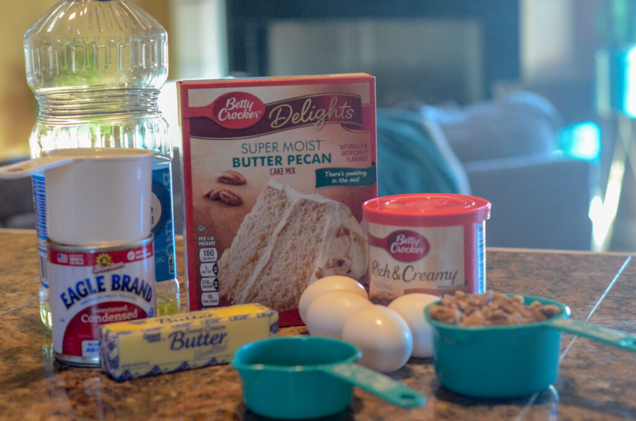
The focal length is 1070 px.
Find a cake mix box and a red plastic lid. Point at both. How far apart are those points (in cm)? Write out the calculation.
Cake mix box: pixel (275, 186), depth ≈ 78.0 cm
Red plastic lid: pixel (426, 210), depth ≈ 73.0 cm
Gap in the image plane ≈ 10.6 cm
Depth gap = 78.0 - 73.0 = 5.0 cm
Total distance = √(gap in the image plane² + depth gap²) = √(10.6² + 5.0²) = 11.7 cm
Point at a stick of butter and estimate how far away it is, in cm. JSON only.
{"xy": [182, 339], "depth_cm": 69.2}
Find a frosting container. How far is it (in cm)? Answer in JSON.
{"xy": [426, 244], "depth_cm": 71.4}
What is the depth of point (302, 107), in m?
0.775
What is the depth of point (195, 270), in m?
0.778
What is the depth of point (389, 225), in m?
0.722
